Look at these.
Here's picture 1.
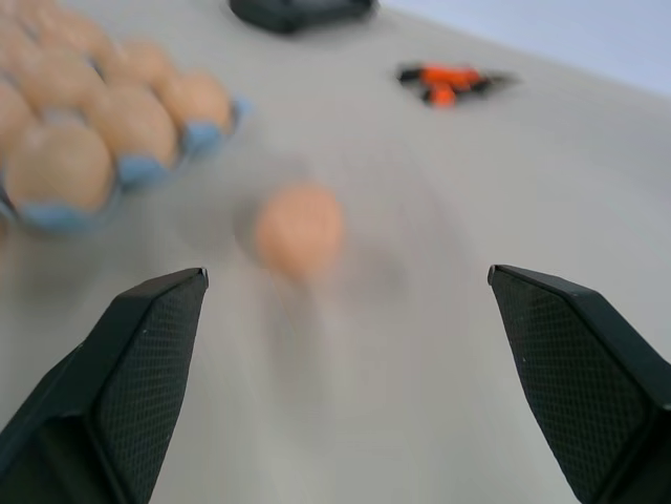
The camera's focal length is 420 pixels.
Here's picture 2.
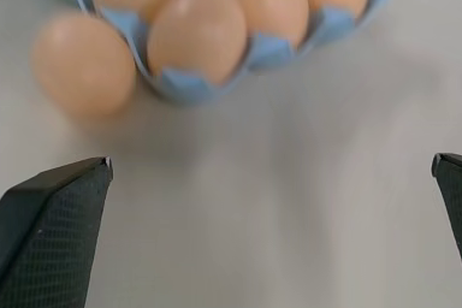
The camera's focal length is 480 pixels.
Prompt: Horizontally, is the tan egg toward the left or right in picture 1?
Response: left

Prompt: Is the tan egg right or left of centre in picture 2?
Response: left

